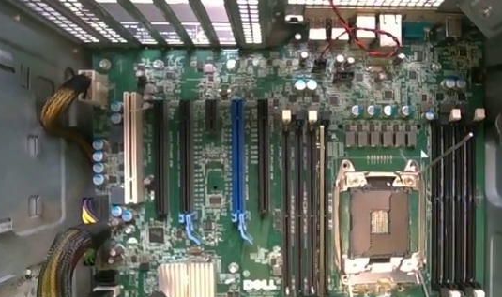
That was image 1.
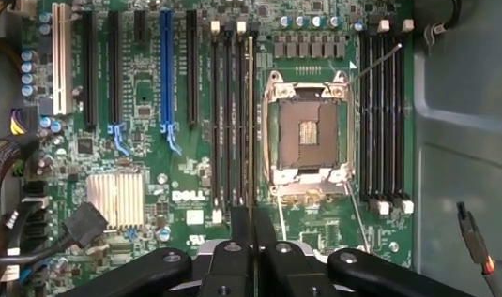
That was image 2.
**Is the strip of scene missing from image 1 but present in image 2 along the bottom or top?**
bottom

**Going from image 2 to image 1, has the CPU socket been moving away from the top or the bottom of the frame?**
the top

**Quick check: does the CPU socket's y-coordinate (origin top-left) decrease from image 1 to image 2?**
yes

